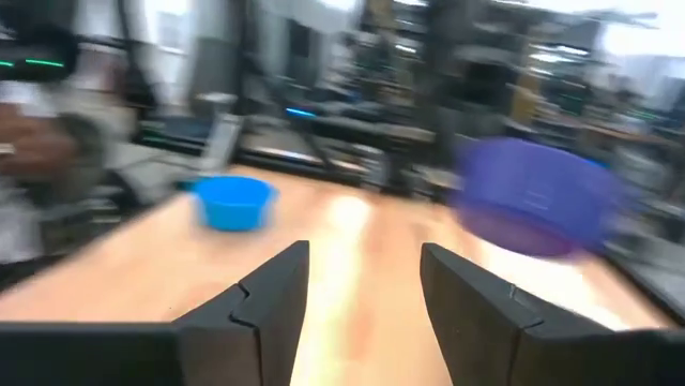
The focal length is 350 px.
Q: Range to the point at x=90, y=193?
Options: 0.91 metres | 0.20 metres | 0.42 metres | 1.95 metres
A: 0.91 metres
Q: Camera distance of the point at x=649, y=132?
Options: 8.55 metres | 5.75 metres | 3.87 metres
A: 3.87 metres
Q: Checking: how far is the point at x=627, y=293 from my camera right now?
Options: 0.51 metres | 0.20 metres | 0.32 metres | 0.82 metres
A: 0.51 metres
